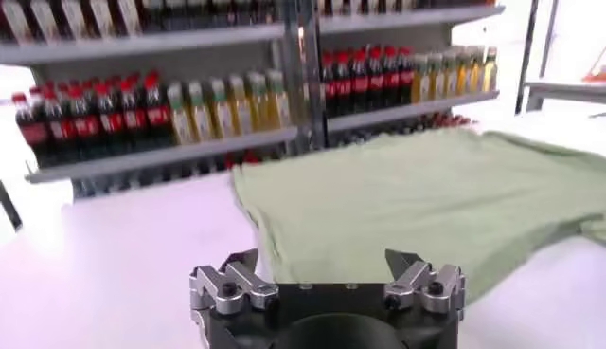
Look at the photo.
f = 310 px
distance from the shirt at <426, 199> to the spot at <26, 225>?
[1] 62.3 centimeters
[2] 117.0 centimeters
1
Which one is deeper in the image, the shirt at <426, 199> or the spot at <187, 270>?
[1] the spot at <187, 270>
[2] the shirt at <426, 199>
2
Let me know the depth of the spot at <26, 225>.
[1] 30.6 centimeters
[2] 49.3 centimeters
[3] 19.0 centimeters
2
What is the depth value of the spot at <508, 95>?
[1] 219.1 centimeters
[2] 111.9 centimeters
1
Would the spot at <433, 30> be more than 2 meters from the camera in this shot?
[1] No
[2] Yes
1
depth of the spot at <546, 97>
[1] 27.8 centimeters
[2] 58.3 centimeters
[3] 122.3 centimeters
3
